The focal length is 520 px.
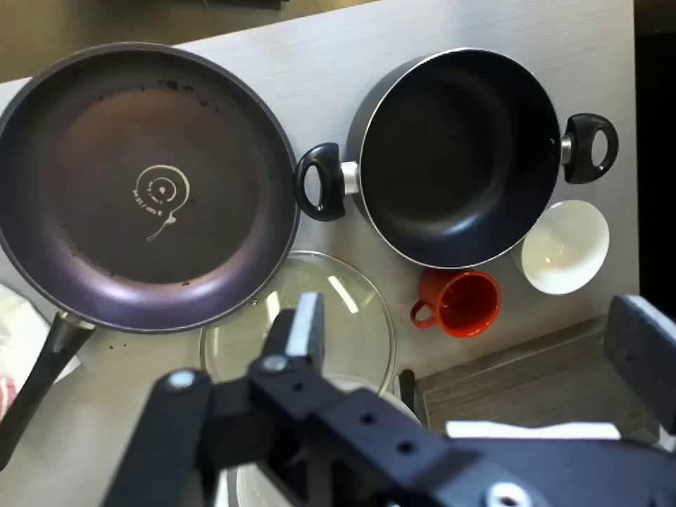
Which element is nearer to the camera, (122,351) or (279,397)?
(279,397)

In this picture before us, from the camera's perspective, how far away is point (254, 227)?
2.093 ft

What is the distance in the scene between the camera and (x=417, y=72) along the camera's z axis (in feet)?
1.985

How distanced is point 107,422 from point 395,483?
0.697m

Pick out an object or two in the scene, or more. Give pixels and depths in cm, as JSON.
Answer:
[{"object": "red mug", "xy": [469, 305], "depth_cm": 70.5}, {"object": "white cup", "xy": [566, 246], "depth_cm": 73.4}, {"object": "frying pan", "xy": [147, 191], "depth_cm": 60.5}, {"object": "lid", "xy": [352, 326], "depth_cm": 70.4}, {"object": "black pot", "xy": [458, 158], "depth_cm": 68.1}]

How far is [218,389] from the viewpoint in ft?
0.374

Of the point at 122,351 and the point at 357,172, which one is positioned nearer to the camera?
the point at 357,172

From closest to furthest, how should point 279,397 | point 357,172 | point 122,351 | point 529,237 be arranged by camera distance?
point 279,397 < point 357,172 < point 122,351 < point 529,237

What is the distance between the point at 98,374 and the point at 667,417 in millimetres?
661

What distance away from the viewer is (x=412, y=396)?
0.754m

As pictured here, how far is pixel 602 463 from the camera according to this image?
0.287 ft

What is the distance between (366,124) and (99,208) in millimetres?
316

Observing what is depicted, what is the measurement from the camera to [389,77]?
0.580 meters

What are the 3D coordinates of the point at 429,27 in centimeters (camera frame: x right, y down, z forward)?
(11.1, -27.3, 61.7)

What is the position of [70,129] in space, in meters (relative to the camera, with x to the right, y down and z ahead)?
(-0.286, -0.132, 0.569)

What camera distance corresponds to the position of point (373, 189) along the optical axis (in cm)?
67.0

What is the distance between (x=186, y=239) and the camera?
62.7 cm
